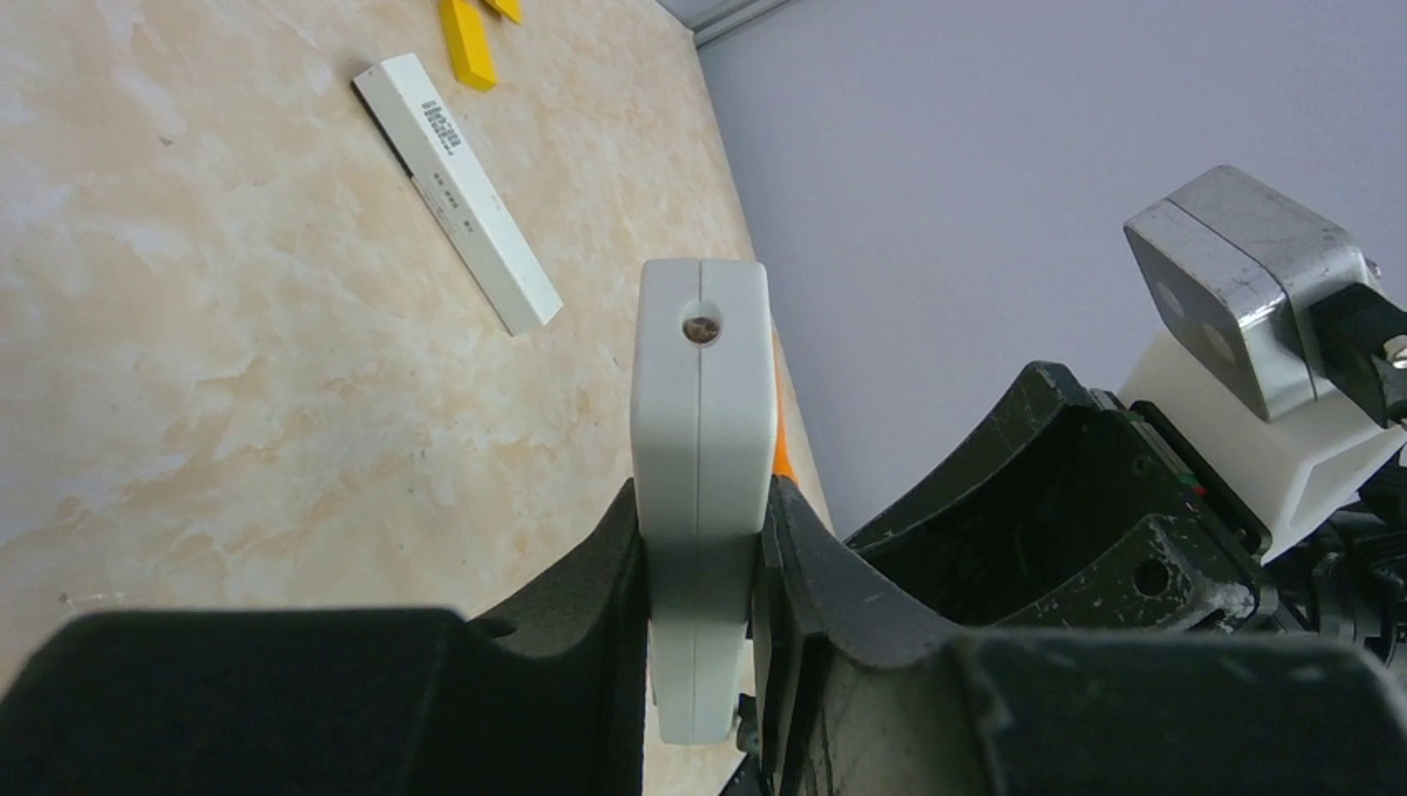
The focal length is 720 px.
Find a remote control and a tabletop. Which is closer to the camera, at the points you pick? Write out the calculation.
Remote control: pixel (701, 400), depth ≈ 9.6 cm
Tabletop: pixel (199, 382), depth ≈ 25.1 cm
Comparison: 9.6 < 25.1
Closer: remote control
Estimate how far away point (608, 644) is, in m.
0.07
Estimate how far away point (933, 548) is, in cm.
20.6
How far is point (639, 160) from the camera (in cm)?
63.2
